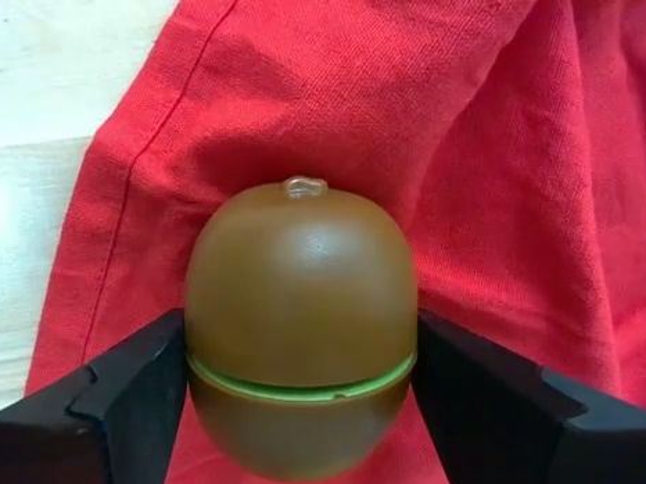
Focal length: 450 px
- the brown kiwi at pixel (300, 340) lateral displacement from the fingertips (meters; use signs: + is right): -0.004
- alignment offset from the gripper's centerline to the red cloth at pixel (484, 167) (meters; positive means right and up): (+0.043, +0.038)
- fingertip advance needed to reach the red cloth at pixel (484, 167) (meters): 0.013
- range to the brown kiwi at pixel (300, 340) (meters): 0.080
